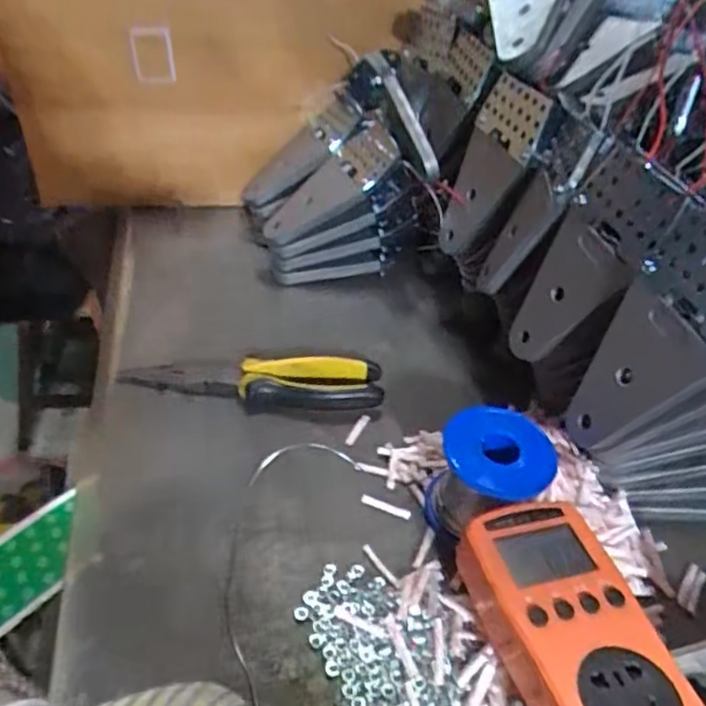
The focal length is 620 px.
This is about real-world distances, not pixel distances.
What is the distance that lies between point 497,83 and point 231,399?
28.9 cm

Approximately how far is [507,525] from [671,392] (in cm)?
10.2

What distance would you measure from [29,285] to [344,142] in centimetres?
83.8

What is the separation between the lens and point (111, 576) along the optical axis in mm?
336

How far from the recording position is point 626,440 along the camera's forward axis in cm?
33.7

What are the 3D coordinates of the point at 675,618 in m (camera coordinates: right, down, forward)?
(0.180, 0.148, 0.348)

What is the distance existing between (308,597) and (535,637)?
0.124 metres

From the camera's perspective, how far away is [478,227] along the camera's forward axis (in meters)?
0.468

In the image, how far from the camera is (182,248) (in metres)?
0.628

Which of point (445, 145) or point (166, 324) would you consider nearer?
point (445, 145)

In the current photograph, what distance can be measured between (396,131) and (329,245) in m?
0.112

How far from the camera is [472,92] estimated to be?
473 mm

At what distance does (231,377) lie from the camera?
1.478ft

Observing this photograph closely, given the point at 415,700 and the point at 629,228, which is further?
the point at 629,228

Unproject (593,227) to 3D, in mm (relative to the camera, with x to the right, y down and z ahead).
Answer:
(135, -71, 351)

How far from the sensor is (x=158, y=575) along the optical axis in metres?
0.338

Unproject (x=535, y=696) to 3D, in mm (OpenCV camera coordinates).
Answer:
(78, 146, 263)

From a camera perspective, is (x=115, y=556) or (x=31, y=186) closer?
(x=115, y=556)

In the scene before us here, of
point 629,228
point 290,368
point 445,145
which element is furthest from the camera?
point 445,145

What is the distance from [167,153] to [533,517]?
19.95 inches

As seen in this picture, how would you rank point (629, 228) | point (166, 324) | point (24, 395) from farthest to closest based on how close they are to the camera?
point (24, 395)
point (166, 324)
point (629, 228)

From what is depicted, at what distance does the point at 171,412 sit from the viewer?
441 millimetres

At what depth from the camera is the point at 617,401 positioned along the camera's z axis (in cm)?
32.6
